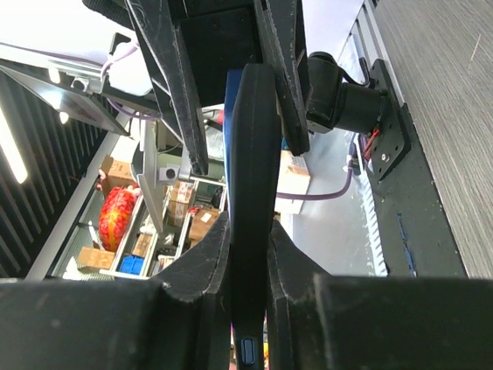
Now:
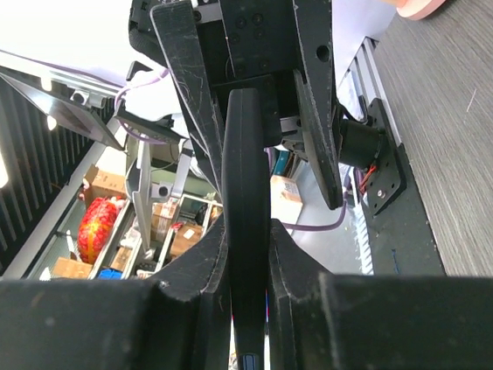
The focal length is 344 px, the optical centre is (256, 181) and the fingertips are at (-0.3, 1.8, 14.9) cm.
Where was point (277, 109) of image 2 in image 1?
[253, 52]
